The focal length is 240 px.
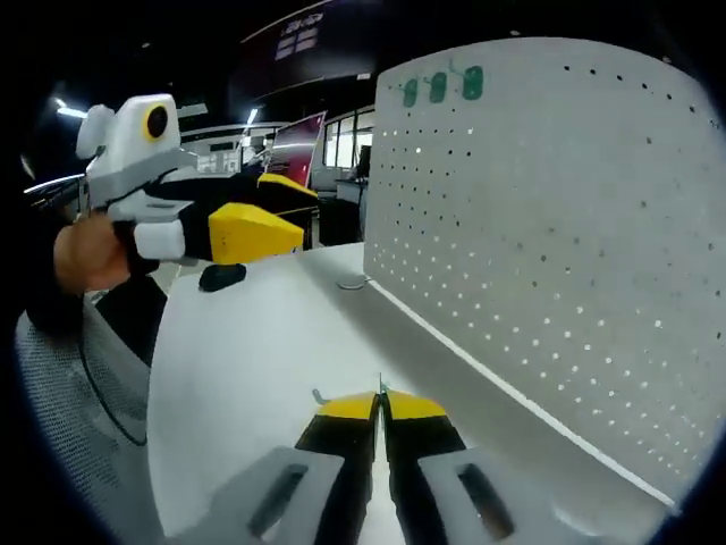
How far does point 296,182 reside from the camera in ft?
2.04

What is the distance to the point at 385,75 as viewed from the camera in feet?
0.90

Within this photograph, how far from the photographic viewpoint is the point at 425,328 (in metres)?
0.33

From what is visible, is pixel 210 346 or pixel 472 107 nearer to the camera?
pixel 472 107

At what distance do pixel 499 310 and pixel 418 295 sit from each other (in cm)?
12.7

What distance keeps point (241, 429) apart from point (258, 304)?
21.6cm

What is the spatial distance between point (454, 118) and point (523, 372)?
0.28m

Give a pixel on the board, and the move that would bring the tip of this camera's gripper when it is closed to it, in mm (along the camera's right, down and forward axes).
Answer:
(568,228), offset (146, -96, 19)

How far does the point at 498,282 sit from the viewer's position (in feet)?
0.72

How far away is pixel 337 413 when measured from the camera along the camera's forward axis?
0.08 metres

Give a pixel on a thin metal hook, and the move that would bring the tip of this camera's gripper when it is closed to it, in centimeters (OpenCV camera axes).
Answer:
(320, 397), offset (-6.7, 6.3, 8.6)

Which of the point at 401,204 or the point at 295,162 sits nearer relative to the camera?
the point at 401,204

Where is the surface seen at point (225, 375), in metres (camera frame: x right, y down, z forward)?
(-0.170, 0.109, 0.216)

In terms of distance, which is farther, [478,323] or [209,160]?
[209,160]

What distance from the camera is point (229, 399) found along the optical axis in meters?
0.19

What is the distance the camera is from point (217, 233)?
0.10m

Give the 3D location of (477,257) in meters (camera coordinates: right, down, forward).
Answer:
(0.105, -0.022, 0.235)

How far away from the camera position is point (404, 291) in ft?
1.16

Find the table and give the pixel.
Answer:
[251,362]

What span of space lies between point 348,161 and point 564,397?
4.98m
